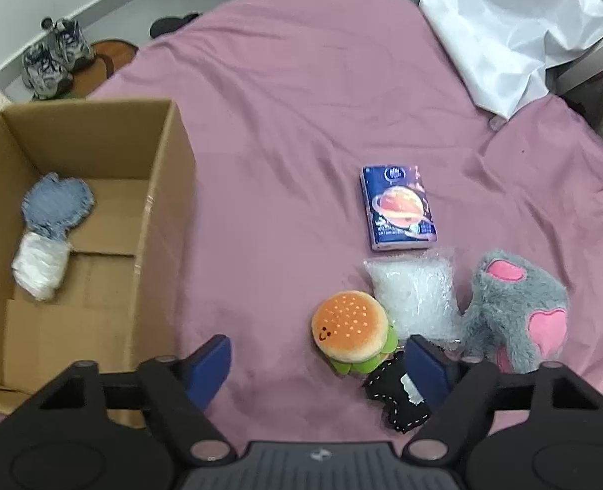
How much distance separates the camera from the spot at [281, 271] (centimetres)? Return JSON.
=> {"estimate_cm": 27.5}
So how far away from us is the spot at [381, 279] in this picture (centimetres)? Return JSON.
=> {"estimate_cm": 26.1}
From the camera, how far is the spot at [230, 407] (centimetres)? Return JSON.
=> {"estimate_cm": 23.2}
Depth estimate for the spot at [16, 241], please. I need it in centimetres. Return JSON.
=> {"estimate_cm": 23.8}
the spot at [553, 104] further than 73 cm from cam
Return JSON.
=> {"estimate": false}
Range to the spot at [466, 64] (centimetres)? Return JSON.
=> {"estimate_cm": 40.0}
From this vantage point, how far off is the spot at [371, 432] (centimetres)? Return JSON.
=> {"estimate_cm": 23.3}
